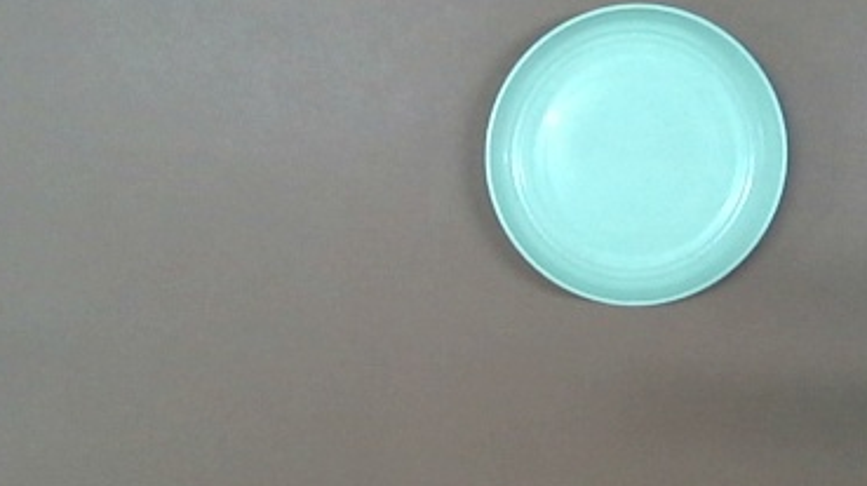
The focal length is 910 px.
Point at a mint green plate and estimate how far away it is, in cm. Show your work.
Position in the image: (635, 132)
Endpoints: (636, 5), (636, 304)
Size in the image = 304 - 5 = 299 px
Real size ≈ 19.9 cm
Distance = focal length × real size / size in the image = 910 × 19.9 / 299 = 60.6 cm
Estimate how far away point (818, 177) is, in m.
0.631
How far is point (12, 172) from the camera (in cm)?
64.2
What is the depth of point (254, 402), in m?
0.661
